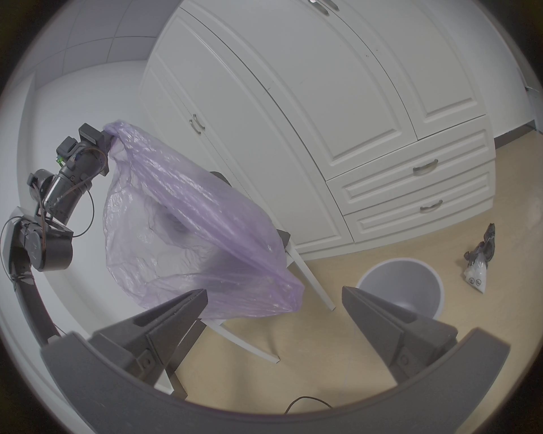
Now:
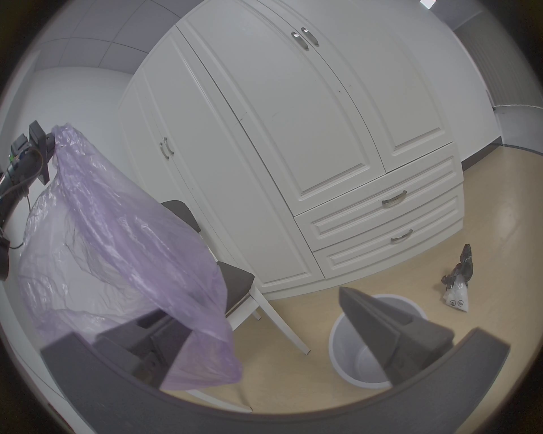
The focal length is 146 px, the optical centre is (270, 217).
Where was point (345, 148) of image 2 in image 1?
[375, 113]
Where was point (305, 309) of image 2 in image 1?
[334, 270]
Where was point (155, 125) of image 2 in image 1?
[181, 104]
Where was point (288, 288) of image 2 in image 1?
[318, 249]
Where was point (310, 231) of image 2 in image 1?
[341, 195]
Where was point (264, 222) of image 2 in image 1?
[297, 187]
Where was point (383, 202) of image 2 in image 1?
[414, 169]
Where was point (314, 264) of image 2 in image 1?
[344, 227]
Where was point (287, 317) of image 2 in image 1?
[317, 276]
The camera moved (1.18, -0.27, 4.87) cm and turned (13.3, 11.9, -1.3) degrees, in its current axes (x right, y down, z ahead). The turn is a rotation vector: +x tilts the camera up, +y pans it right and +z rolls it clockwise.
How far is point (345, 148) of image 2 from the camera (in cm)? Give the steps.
Match in image 1: (375, 113)
Lens distortion: too large to triangulate
Estimated depth ≈ 45.4 cm
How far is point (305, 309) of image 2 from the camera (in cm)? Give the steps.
Match in image 1: (334, 270)
Lens distortion: too large to triangulate
Estimated depth ≈ 66.0 cm
